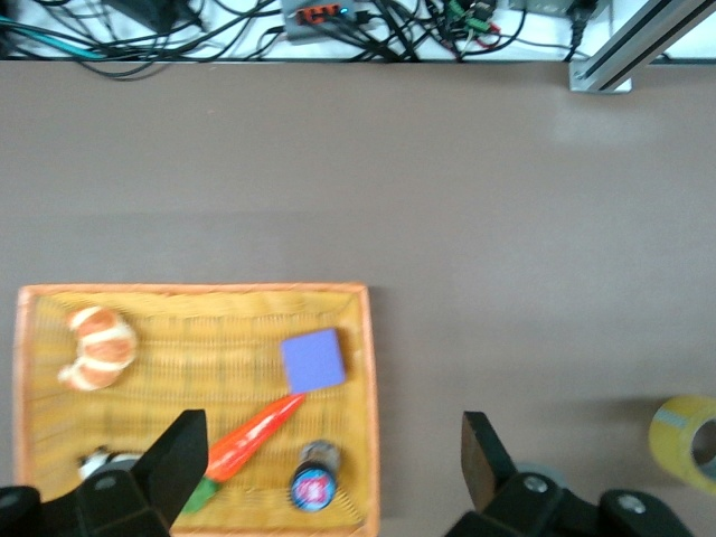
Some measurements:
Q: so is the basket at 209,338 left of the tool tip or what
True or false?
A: true
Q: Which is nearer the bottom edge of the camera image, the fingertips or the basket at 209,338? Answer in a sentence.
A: The fingertips are closer to the bottom edge than the basket at 209,338.
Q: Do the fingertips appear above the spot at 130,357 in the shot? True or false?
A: False.
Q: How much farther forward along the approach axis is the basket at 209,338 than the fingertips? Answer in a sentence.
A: Looking down the gripper's axis, the fingertips are behind the basket at 209,338 by 376 mm.
